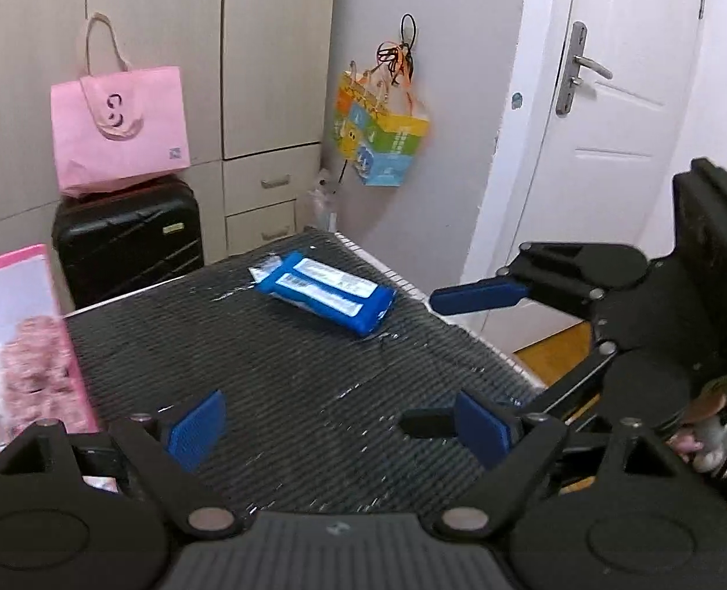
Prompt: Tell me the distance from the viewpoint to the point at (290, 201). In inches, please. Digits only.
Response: 54

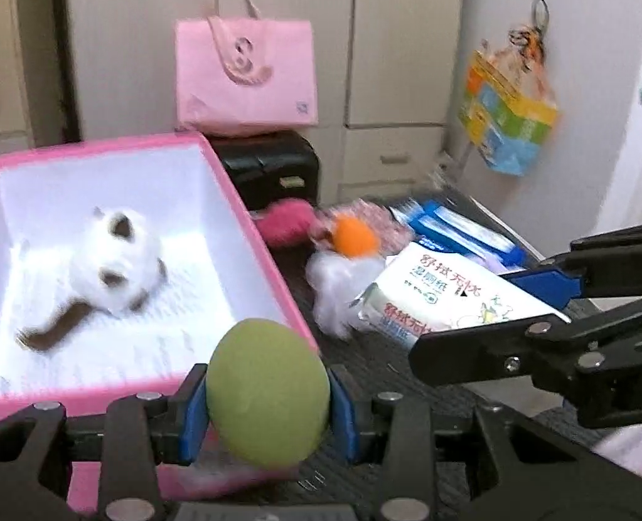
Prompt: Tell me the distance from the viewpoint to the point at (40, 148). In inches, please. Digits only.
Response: 44

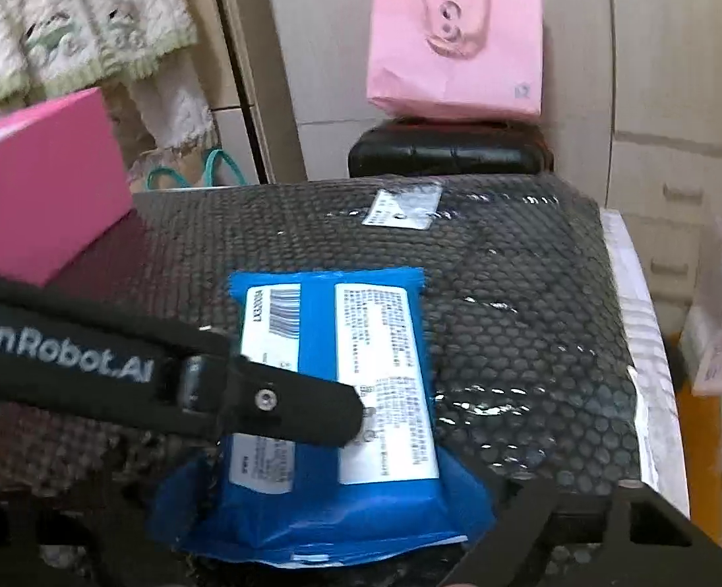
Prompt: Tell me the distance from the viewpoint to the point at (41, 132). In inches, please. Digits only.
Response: 11

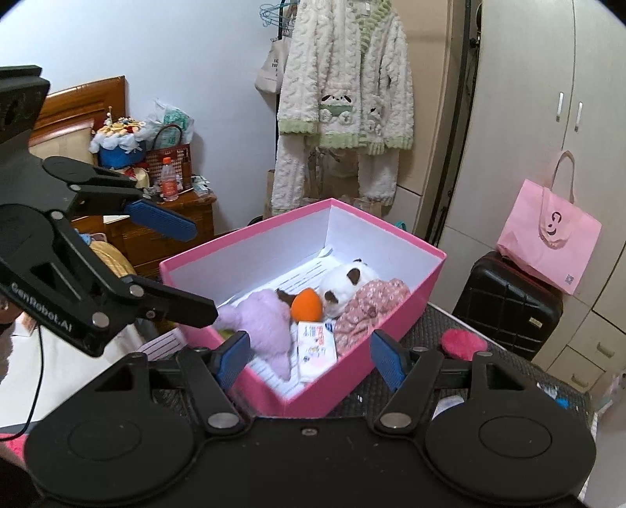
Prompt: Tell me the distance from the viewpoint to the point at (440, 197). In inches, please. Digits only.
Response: 32

